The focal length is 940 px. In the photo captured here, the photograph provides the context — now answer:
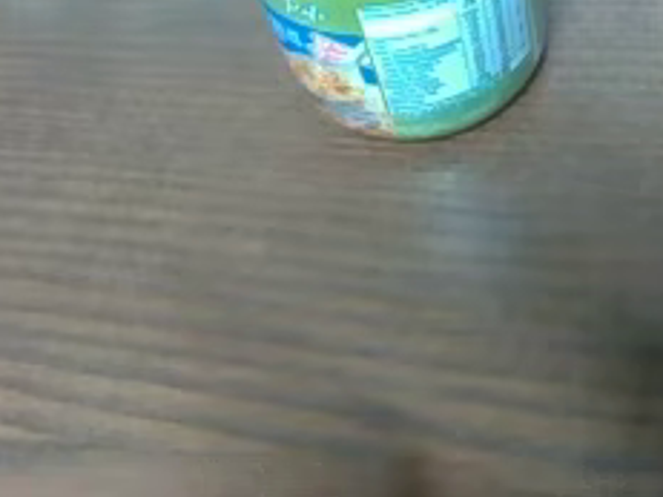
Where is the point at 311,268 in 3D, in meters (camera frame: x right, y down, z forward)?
(-0.004, 0.005, 0.227)

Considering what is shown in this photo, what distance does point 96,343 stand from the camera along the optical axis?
232 millimetres

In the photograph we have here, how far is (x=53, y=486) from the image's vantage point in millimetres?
216

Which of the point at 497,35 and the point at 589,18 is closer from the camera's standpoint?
the point at 497,35

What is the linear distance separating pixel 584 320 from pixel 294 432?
6.7 centimetres

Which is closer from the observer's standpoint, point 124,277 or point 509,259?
point 509,259

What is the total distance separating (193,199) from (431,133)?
0.06 metres

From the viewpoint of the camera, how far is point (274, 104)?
25.6cm

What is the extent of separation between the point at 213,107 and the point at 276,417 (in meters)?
0.09

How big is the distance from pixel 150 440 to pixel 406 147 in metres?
0.09

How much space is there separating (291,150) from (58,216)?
0.06m

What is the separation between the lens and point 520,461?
0.620 ft

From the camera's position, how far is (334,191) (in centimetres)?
23.7

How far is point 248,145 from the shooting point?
25.1cm

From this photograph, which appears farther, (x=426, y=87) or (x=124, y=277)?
(x=124, y=277)

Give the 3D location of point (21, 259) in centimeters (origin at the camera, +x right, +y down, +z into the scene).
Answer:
(-7.3, 0.3, 25.0)

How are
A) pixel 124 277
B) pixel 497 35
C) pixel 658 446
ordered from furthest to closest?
pixel 124 277 > pixel 497 35 > pixel 658 446

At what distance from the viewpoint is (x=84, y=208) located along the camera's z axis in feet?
0.83

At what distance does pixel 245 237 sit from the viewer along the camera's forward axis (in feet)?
0.78

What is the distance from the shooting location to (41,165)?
265 mm

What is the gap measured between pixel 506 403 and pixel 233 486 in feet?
0.19

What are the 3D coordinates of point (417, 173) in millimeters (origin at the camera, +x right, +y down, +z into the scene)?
(22, -19, 233)

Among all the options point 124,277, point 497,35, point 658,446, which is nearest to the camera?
point 658,446
